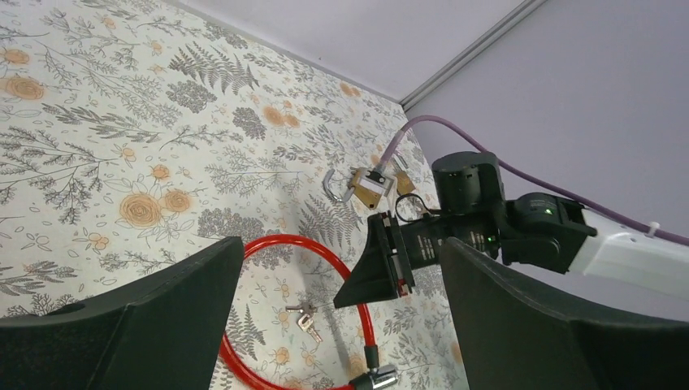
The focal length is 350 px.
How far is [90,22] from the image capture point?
0.43m

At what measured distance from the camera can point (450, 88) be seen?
3.257ft

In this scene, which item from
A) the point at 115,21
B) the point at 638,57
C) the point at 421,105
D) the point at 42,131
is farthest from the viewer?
the point at 421,105

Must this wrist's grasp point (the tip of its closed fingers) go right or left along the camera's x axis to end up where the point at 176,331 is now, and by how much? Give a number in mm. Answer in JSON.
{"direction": "left", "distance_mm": 43}

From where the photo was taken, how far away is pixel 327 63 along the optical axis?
823 mm

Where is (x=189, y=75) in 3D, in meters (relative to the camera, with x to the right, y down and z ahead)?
(-0.226, -0.178, 0.502)

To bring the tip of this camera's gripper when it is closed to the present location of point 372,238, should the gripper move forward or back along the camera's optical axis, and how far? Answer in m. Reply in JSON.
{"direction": "forward", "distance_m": 0.257}

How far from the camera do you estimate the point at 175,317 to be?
0.09m

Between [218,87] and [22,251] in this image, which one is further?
[218,87]

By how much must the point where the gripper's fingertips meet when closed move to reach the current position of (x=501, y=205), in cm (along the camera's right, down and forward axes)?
(16.5, -1.1, 21.6)

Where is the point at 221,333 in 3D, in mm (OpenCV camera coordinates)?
(-46, 49, 127)

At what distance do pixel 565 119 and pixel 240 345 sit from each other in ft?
2.69

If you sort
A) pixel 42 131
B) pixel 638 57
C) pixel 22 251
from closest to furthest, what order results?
pixel 22 251 < pixel 42 131 < pixel 638 57

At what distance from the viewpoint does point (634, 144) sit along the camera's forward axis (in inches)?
27.96

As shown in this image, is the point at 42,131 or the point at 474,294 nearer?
the point at 474,294

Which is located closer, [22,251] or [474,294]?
[474,294]

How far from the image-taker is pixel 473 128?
940mm

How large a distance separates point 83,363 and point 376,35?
84.6 centimetres

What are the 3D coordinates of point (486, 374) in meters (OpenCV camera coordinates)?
(0.041, 0.052, 0.102)

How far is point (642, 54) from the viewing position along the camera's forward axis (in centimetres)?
70.8

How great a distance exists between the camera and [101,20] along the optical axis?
1.449ft

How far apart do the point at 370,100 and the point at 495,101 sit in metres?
0.33

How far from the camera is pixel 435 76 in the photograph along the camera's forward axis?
3.281ft

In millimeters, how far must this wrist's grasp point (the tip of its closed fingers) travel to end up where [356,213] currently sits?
473

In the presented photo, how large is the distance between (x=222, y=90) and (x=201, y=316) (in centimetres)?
49.5

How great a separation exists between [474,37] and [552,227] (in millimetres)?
737

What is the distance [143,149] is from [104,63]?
4.80 inches
